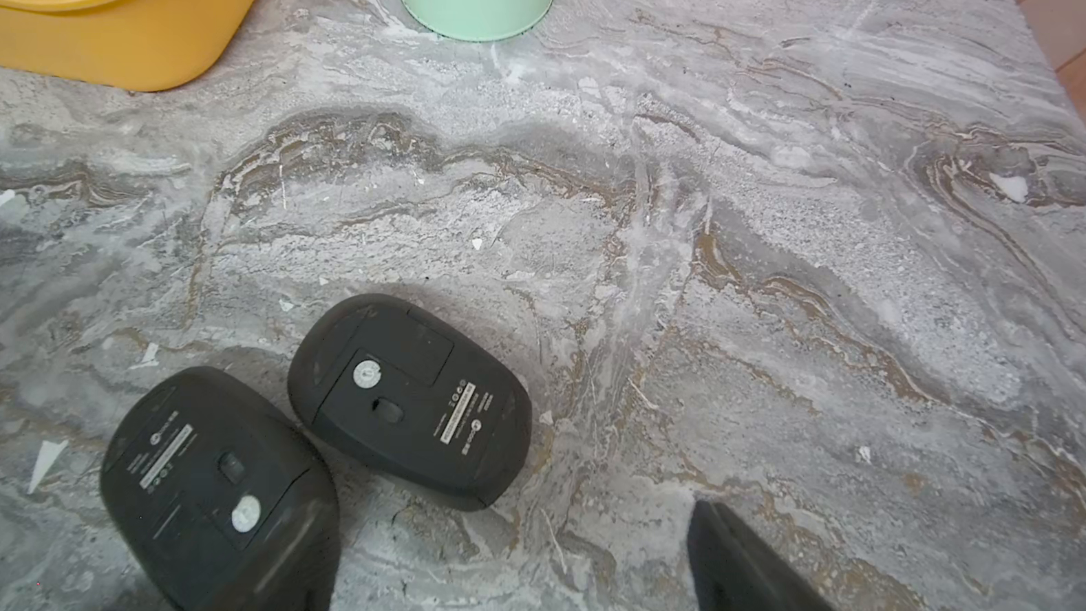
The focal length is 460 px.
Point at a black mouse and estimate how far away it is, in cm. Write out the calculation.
Pixel: (399, 391)
Opposite edges: (304, 339), (525, 456)
Size in pixels = sqrt((525 - 304)^2 + (456 - 339)^2) = 250 px
Physical size: about 9.9 cm
Depth = focal length * physical size / size in pixels = 460 * 9.9 / 250 = 18.2 cm
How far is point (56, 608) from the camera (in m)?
0.173
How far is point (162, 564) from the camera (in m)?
0.154
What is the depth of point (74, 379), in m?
0.205
